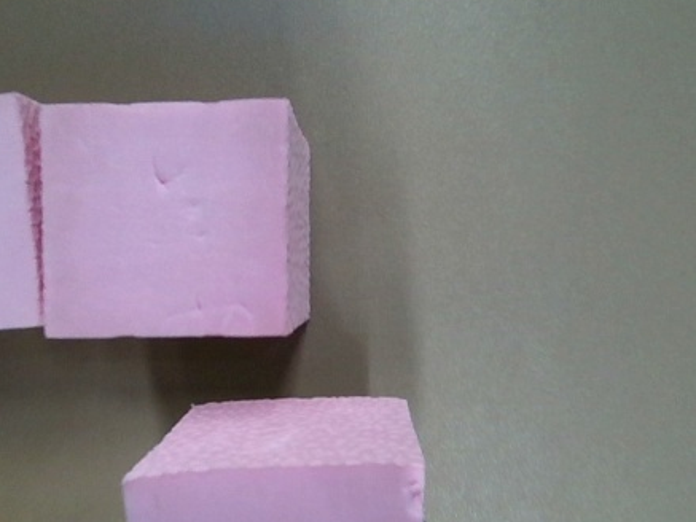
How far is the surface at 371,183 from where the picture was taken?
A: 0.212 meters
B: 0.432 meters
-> A
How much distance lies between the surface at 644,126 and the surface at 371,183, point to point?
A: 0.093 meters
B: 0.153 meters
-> A
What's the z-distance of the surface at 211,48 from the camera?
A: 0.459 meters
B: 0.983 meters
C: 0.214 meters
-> C
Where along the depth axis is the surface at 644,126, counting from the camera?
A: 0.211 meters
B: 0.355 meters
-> A
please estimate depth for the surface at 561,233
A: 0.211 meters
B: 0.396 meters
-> A
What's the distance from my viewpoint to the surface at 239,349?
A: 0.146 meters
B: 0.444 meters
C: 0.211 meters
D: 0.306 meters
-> C
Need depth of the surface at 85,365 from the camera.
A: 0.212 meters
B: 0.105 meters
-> A
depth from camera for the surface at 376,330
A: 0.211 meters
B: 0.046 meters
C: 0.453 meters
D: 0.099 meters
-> A
